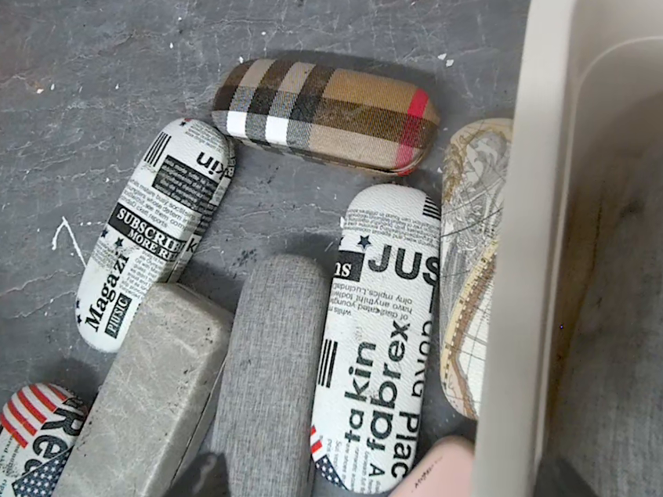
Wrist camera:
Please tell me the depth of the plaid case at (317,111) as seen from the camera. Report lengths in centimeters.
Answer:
I'd estimate 33.9 cm.
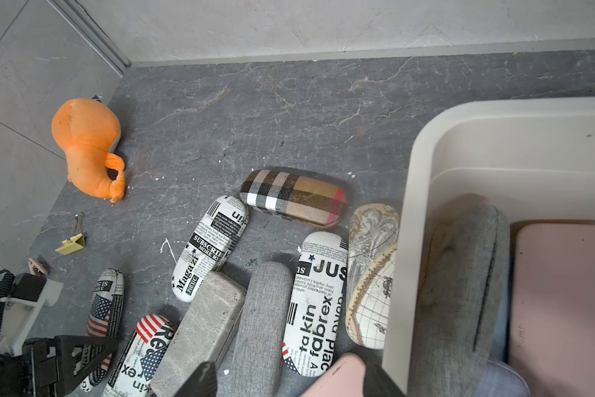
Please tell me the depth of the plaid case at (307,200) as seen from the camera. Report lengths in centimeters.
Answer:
I'd estimate 34.2 cm.
